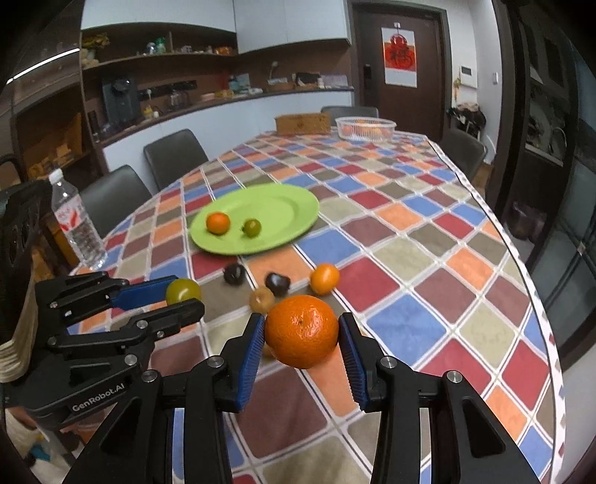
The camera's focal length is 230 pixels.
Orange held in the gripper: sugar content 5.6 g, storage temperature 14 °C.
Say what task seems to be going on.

Sorting fruit onto a plate

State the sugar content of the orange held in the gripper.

5.6 g

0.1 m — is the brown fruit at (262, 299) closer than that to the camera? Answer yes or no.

No

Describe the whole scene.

Two black robot grippers reach over a long table with a colorful checkered cloth, and one holds an orange fruit. A green plate with a couple of fruits on it sits nearby, with more small round items next to it. Behind the table are dark chairs, a counter with shelves and white cabinets, and a dark door with a red and white hanging on it.

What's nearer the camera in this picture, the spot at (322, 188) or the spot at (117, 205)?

It looks like the spot at (322, 188) is nearer.

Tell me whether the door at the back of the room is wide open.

No, the door at the back is closed.

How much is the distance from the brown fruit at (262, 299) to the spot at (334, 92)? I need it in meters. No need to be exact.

Around 2.03 m.

